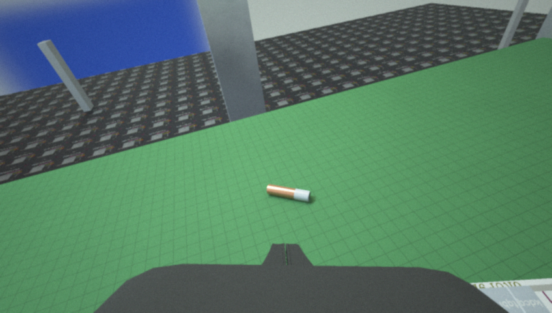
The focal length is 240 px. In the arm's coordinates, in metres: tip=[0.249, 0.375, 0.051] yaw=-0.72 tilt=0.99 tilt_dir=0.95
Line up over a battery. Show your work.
Battery: pixel (288, 192)
Where the gripper would land if lowered straight down: (295, 303)
Error right in the picture: about -0.001 m
Error up in the picture: about 0.096 m
Picture right, in the arm's axes = (cos(yaw), sin(yaw)) = (cos(-0.72), sin(-0.72)) = (0.752, -0.659)
Picture up, in the arm's axes = (-sin(yaw), cos(yaw)) = (0.659, 0.752)
Move = error right * picture right + error up * picture up = -0.001 * (0.752, -0.659) + 0.096 * (0.659, 0.752) = (0.063, 0.073) m
Target = tip + move = (0.249, 0.375) + (0.063, 0.073) = (0.312, 0.448) m
Distance to move = sqrt(0.063^2 + 0.073^2) = 0.096 m
Lined up already (within 0.02 m)? 0.096 >= 0.02, so no
